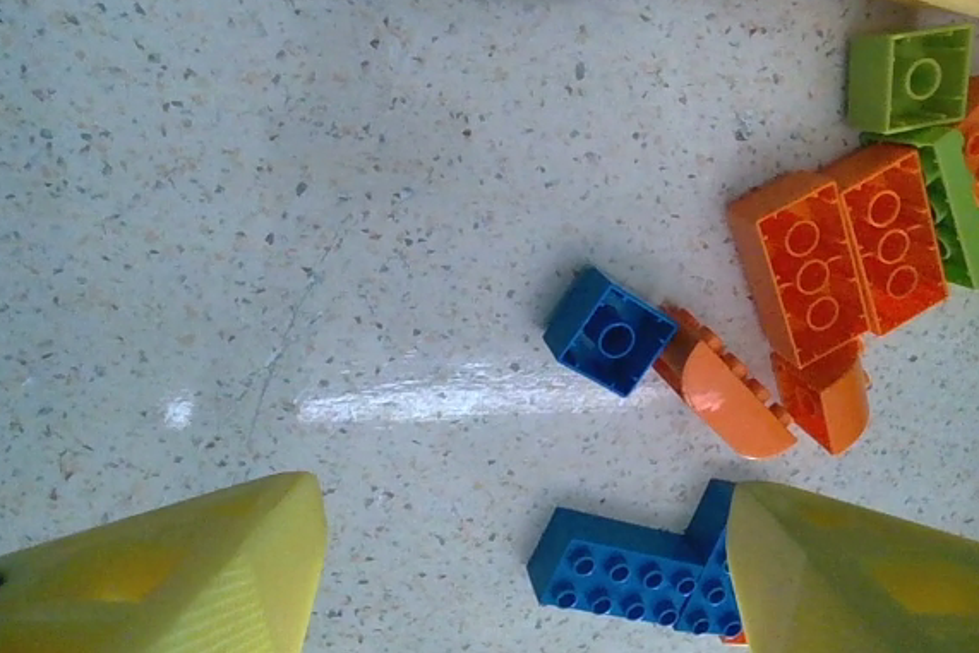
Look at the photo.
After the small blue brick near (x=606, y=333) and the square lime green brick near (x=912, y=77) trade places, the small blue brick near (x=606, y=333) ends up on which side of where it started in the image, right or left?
Right.
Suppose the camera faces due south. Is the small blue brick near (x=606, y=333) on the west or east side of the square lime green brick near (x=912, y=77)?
East.
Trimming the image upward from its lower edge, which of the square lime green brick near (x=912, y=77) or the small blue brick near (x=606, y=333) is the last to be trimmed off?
The square lime green brick.
